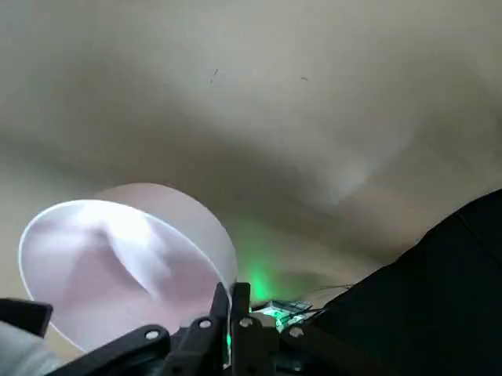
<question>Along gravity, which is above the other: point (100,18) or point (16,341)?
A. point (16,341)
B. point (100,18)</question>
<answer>A</answer>
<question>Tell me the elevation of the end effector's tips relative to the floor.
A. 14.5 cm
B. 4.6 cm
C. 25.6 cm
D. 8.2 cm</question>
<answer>C</answer>
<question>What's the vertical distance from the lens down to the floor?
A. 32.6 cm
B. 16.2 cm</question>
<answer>A</answer>
